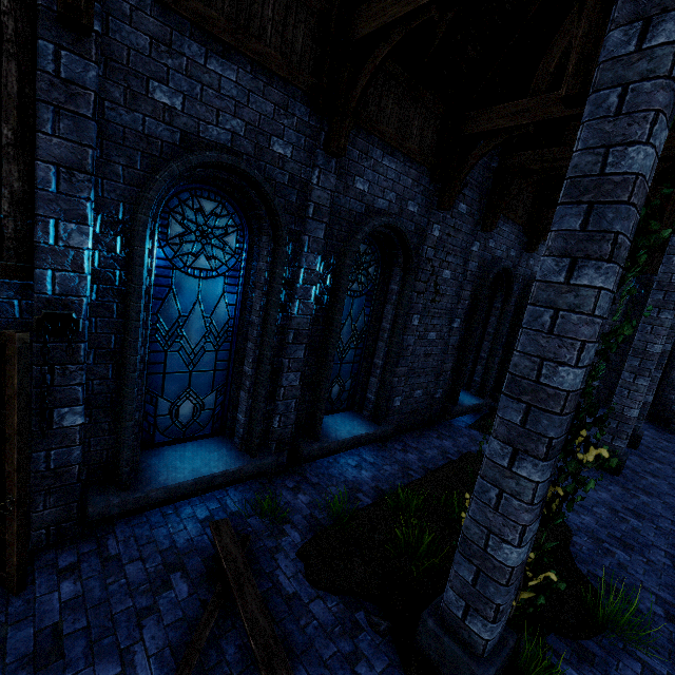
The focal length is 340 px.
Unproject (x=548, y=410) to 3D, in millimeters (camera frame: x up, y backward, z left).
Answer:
(-576, -2650, -1661)

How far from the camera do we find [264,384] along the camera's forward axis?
5027 millimetres

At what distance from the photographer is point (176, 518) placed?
15.1 feet

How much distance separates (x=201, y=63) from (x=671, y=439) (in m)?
17.3

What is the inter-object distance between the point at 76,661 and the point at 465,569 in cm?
350

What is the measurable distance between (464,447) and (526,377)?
6.34 metres

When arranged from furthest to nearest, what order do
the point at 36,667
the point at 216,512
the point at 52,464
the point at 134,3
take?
the point at 216,512 > the point at 52,464 > the point at 134,3 > the point at 36,667

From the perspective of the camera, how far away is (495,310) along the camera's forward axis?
33.7ft

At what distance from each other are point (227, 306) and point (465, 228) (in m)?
5.90

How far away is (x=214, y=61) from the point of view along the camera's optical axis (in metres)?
3.79

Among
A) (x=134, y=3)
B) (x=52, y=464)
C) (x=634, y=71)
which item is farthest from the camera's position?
(x=52, y=464)

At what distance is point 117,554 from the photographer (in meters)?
3.95

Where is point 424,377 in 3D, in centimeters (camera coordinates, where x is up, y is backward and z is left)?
(-100, -849, -219)

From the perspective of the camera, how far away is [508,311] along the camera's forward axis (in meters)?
10.7

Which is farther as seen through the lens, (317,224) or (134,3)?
(317,224)

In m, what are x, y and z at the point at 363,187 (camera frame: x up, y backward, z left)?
(2.51, -5.64, -0.43)

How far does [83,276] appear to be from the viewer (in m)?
3.47

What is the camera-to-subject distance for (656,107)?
224 centimetres

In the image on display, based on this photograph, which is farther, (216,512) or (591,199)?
(216,512)

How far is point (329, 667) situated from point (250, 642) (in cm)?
79

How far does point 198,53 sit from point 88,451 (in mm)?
4675

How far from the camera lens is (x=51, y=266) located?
10.8 feet
